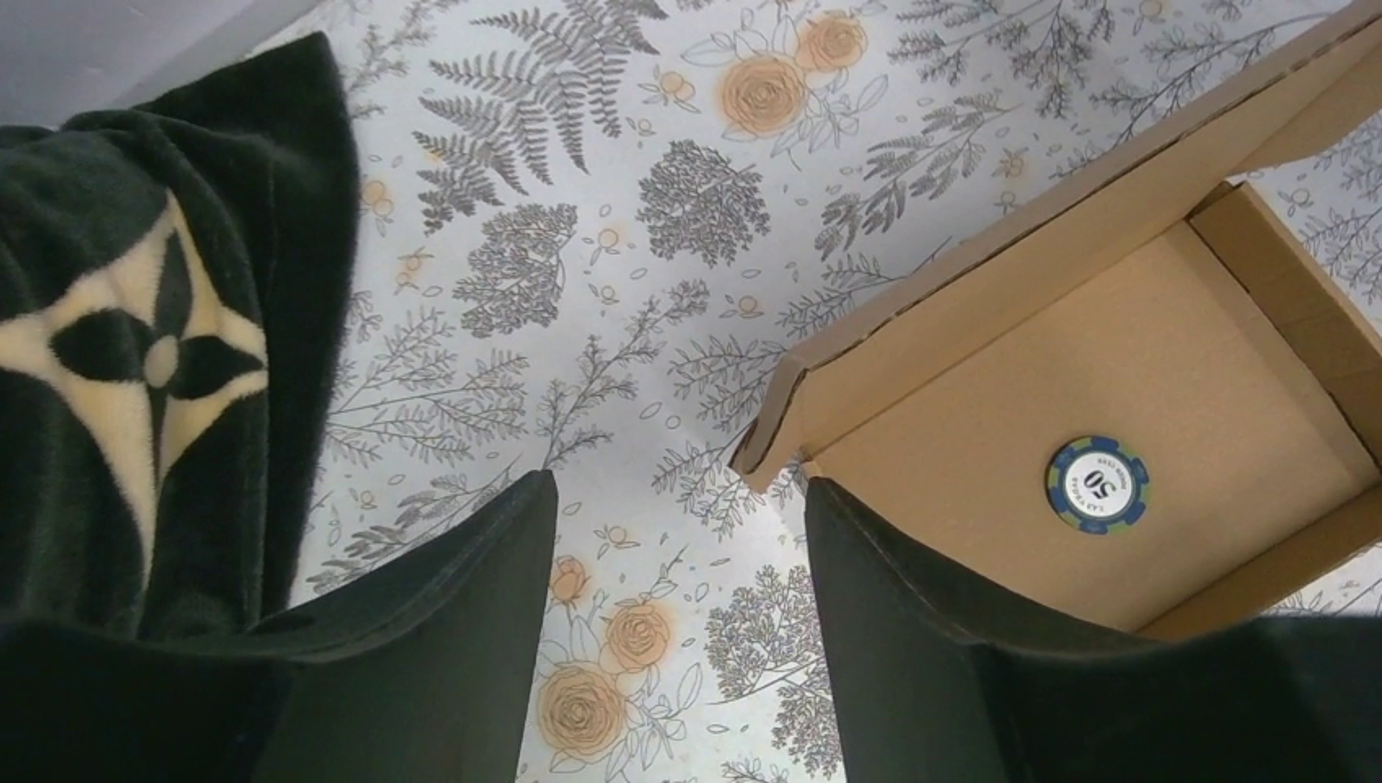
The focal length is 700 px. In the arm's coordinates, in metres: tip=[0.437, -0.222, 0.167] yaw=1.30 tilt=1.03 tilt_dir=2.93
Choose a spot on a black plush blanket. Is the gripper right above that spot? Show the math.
Black plush blanket: at (180, 199)
Spot straight below the gripper: (725, 499)
Gap right in the picture ≈ -0.249 m
Gap up in the picture ≈ 0.136 m
Picture right, in the arm's axes = (cos(yaw), sin(yaw)) = (cos(1.30), sin(1.30)) = (0.267, 0.964)
Picture up, in the arm's axes = (-sin(yaw), cos(yaw)) = (-0.964, 0.267)
Move = gap right · picture right + gap up · picture up = -0.249 · (0.267, 0.964) + 0.136 · (-0.964, 0.267) = (-0.198, -0.204) m
Goal = tip + move = (0.437, -0.222) + (-0.198, -0.204) = (0.239, -0.426) m
Length of the move = √((-0.198)² + (-0.204)²) = 0.284 m
Lined up (within 0.02 m)? 0.284 ≥ 0.02, so no
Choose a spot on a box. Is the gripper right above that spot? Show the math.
Box: at (1135, 317)
Spot straight below the gripper: (725, 499)
Gap right in the picture ≈ 0.175 m
Gap up in the picture ≈ 0.077 m
Picture right, in the arm's axes = (cos(yaw), sin(yaw)) = (cos(1.30), sin(1.30)) = (0.267, 0.964)
Picture up, in the arm's axes = (-sin(yaw), cos(yaw)) = (-0.964, 0.267)
Move = gap right · picture right + gap up · picture up = 0.175 · (0.267, 0.964) + 0.077 · (-0.964, 0.267) = (-0.028, 0.189) m
Goal = tip + move = (0.437, -0.222) + (-0.028, 0.189) = (0.409, -0.033) m
Length of the move = √((-0.028)² + 0.189²) = 0.191 m
Lined up (within 0.02 m)? 0.191 ≥ 0.02, so no
